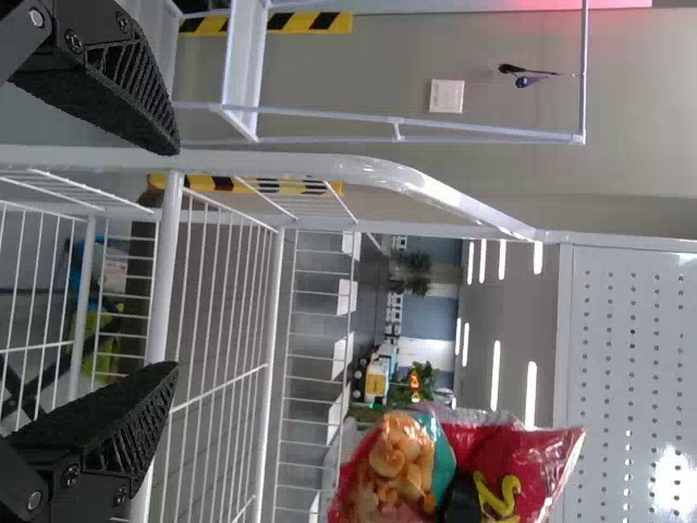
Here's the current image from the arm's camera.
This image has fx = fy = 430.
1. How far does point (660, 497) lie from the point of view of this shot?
Close to 46.7 cm.
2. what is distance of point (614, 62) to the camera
Looks like 148.6 cm.
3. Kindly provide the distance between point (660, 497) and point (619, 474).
Straight line: 4.6 cm.
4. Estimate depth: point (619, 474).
47.4 cm, roughly.
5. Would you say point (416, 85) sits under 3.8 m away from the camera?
yes
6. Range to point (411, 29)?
I'd say 162.4 cm.
